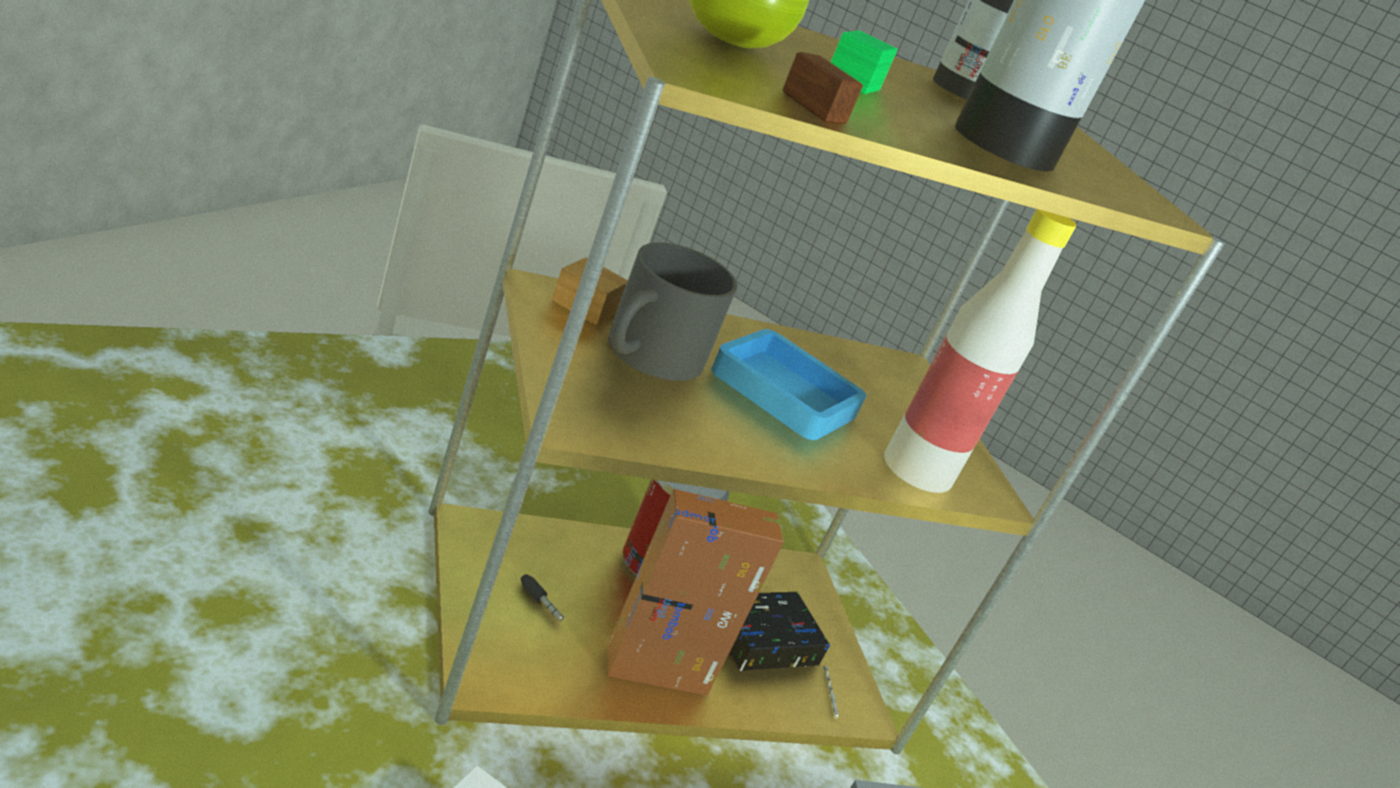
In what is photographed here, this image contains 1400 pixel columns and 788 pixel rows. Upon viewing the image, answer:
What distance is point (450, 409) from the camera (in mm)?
1260

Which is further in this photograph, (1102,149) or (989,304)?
(1102,149)

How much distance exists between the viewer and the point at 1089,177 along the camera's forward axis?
0.821m

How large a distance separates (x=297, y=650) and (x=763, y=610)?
0.418 meters

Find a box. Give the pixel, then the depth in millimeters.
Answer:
[779,634], 1070 millimeters

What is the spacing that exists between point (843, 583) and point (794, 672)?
0.187m

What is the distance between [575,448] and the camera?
0.790 m

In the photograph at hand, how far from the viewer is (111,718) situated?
810 millimetres

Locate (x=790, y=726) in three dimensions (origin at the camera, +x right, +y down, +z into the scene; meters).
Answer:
(0.080, 0.293, 1.017)

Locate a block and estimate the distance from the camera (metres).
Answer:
(602, 296), 0.933 metres

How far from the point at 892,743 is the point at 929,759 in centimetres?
4.2

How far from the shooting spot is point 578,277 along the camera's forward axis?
93.7 centimetres

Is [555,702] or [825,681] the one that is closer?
[555,702]

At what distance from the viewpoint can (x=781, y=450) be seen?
0.882m

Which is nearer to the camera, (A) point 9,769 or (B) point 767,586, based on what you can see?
(A) point 9,769

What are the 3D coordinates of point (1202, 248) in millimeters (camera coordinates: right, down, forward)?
(348, -101, 799)

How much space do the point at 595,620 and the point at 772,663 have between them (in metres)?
0.169

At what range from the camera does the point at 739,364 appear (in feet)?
3.049

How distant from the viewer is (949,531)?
3.032 m
